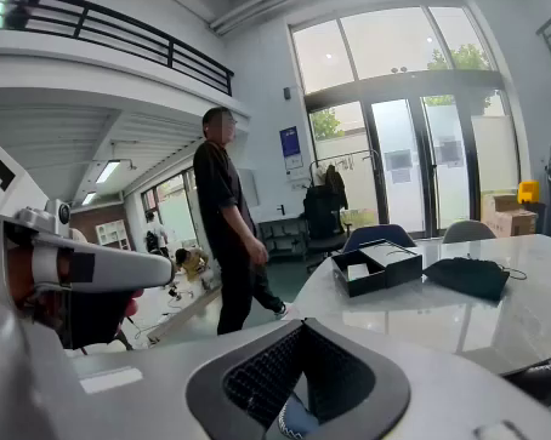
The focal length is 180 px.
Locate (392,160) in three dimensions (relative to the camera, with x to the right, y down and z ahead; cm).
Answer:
(172.3, -93.0, 235.6)

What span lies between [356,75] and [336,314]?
3335 millimetres

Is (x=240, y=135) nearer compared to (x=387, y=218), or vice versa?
(x=387, y=218)

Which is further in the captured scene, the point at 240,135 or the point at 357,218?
the point at 240,135

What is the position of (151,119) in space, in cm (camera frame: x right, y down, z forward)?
(-184.0, -145.6, 232.4)

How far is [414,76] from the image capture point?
6.182 feet

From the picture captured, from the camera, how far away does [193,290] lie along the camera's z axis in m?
2.97

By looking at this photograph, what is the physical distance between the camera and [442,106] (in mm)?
1808

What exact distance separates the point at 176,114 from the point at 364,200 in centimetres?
285.3

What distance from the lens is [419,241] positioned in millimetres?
2300

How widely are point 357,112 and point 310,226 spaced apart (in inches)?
76.86

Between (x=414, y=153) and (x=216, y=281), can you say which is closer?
(x=414, y=153)

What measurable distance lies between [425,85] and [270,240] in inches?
138.53

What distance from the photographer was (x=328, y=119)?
2.72m

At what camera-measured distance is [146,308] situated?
2.82 metres

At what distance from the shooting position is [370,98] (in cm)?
230.6

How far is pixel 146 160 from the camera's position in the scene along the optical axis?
3.85 metres

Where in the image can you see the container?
(376, 267)
